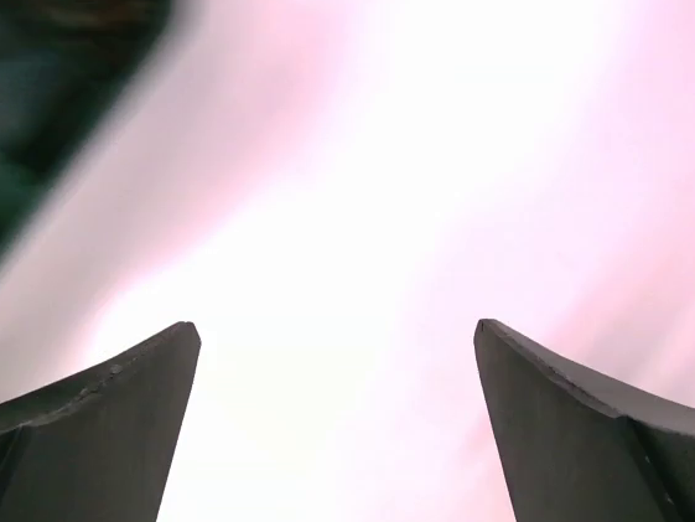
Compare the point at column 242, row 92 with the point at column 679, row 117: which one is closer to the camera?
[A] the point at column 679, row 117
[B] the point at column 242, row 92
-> B
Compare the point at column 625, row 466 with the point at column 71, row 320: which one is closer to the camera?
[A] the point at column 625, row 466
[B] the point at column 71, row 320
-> A
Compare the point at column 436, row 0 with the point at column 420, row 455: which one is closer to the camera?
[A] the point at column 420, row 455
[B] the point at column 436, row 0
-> B
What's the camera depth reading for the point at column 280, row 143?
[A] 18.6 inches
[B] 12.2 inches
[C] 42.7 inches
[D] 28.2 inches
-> B
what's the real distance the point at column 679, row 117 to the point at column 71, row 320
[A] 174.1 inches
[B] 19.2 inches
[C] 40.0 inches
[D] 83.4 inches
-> B
